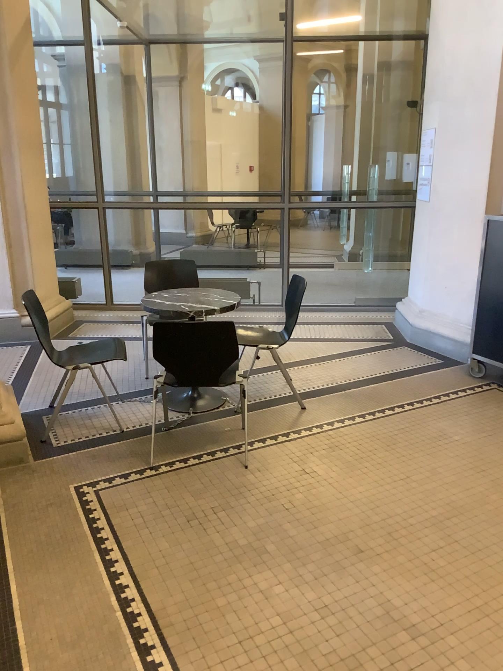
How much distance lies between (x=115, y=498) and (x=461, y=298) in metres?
3.21

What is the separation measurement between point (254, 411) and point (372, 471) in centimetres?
96

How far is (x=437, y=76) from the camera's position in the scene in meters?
4.30

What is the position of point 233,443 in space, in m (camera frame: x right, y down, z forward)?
(-0.10, 0.66, 3.21)

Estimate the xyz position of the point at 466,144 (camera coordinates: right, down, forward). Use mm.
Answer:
(1662, -1415, 4289)

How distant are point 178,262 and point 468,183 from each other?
2.38 metres

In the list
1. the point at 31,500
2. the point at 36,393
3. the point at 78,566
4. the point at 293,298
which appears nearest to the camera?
the point at 78,566

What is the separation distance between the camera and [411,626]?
192 centimetres

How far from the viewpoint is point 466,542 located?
233cm

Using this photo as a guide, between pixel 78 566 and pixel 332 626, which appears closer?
pixel 332 626

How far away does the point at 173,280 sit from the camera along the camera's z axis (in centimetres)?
443

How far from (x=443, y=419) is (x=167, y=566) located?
203cm

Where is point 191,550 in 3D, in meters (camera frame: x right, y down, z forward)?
(-0.24, 0.92, 2.30)

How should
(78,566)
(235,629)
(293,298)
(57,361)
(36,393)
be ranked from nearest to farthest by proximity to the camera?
(235,629) → (78,566) → (57,361) → (293,298) → (36,393)

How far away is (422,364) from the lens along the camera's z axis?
14.5 ft

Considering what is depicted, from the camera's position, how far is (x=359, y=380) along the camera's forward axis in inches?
161

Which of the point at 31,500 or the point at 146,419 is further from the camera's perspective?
the point at 146,419

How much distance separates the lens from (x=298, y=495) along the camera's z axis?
269 cm

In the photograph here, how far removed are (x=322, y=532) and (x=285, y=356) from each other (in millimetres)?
2279

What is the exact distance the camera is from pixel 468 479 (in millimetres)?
2793

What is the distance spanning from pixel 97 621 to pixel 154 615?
0.20 metres

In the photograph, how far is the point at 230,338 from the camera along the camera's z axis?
2.84m

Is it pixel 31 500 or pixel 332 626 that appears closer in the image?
pixel 332 626
